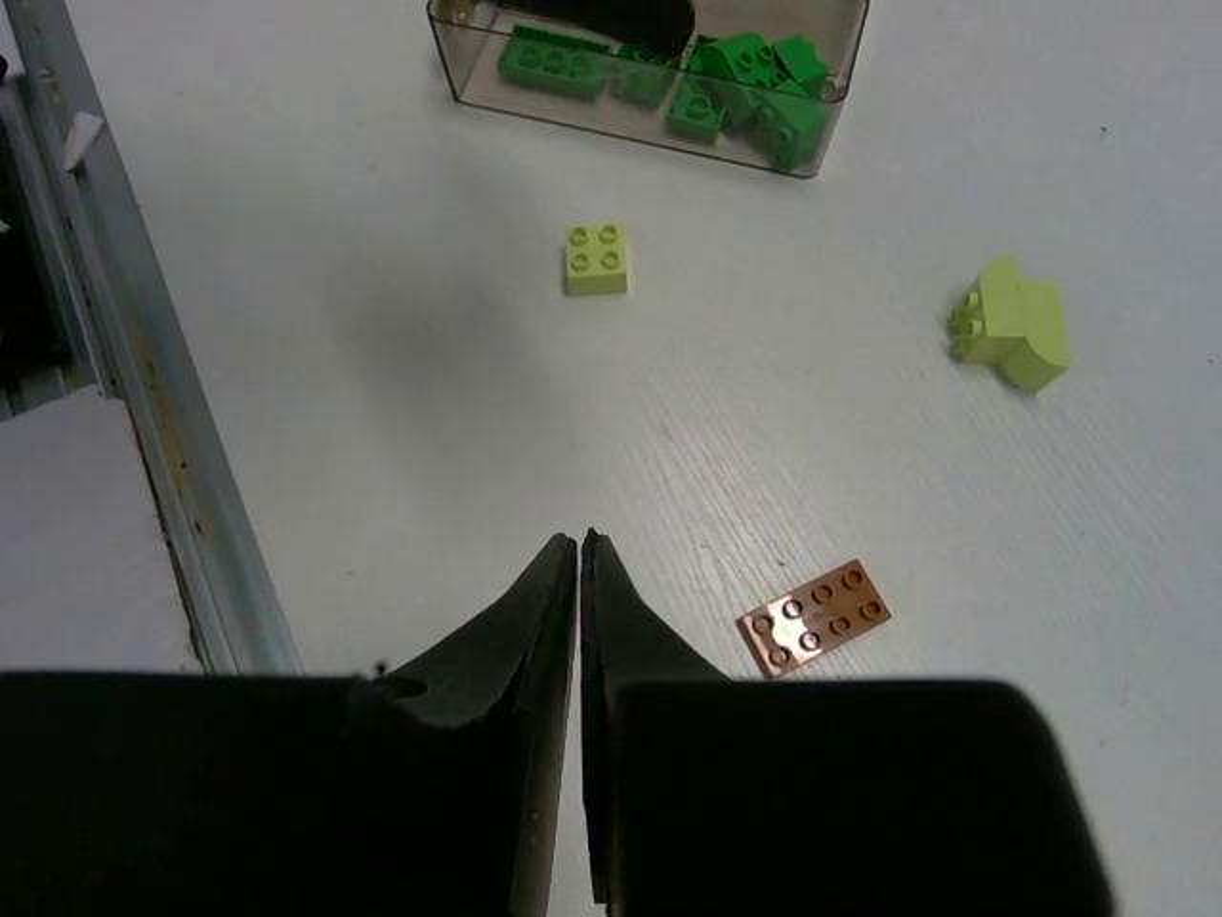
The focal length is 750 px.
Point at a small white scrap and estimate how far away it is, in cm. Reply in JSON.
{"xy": [86, 125], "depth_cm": 45.8}
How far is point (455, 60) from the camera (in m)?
0.434
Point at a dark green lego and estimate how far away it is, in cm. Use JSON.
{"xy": [541, 58], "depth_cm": 40.7}
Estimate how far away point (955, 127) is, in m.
0.440
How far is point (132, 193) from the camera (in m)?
0.443
